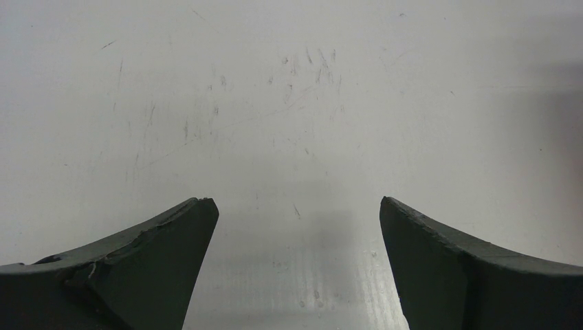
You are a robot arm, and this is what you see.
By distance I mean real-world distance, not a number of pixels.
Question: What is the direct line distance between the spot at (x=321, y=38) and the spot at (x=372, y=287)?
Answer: 0.222 m.

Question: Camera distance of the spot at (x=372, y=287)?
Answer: 0.205 m.

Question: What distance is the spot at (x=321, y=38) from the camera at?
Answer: 0.283 m.

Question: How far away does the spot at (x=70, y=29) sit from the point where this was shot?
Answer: 0.280 m.

